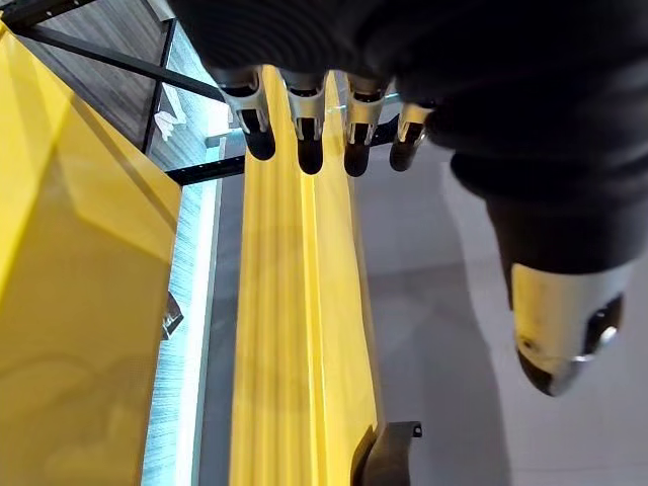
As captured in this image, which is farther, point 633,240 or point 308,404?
point 308,404

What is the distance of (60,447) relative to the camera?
456 mm

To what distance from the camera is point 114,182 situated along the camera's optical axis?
0.629 metres

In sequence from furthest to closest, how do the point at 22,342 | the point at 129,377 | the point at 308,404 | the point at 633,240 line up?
the point at 129,377 → the point at 22,342 → the point at 308,404 → the point at 633,240

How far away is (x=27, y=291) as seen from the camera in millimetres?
441

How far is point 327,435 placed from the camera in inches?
7.70

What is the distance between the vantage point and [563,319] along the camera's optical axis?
77mm

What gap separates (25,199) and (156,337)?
35.4 cm

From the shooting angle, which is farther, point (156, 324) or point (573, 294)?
point (156, 324)

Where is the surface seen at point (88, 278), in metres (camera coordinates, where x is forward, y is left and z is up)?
(0.541, 0.412, -0.030)

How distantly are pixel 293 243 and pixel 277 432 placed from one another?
0.397 ft

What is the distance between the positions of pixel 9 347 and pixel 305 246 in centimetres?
45.8

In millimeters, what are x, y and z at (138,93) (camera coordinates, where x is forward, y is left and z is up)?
(1022, 620, 540)

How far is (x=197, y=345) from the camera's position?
1029mm

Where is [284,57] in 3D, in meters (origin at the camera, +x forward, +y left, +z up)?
(0.070, 0.010, 0.045)

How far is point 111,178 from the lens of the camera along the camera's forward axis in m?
0.624

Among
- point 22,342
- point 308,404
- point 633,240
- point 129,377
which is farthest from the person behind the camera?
point 129,377

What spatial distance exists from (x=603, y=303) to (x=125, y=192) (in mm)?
776

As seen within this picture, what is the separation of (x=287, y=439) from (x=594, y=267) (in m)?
0.180

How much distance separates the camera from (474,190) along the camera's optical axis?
7.2 centimetres

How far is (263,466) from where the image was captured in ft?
0.609

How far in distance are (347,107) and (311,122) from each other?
19mm

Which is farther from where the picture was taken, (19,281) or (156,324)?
(156,324)
